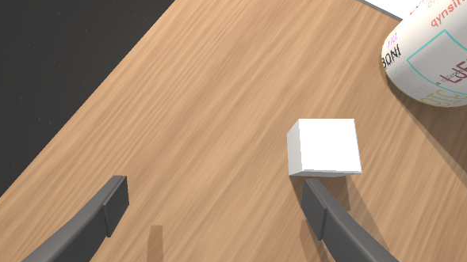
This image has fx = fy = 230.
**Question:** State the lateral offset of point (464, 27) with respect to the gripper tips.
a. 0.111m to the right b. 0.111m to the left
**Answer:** a

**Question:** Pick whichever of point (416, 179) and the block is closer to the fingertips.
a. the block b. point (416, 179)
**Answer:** a

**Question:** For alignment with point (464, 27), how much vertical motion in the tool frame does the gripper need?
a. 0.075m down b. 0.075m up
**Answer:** b

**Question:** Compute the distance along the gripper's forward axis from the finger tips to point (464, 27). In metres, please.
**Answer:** 0.013m.

